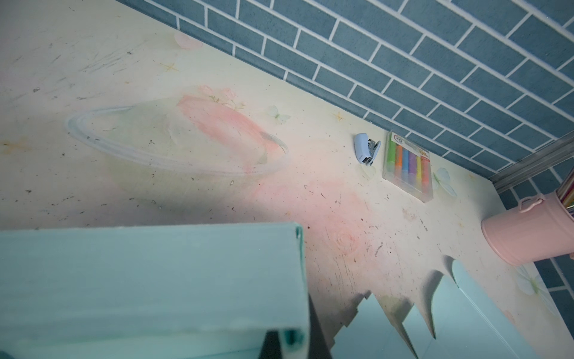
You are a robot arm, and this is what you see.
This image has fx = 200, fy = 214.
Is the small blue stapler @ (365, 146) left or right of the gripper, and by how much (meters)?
Something like 0.144 m right.
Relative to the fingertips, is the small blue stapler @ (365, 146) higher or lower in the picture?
In the picture, the small blue stapler @ (365, 146) appears higher than the fingertips.
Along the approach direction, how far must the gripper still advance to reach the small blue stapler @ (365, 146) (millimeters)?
Still 312 mm.
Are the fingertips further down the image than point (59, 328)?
No.
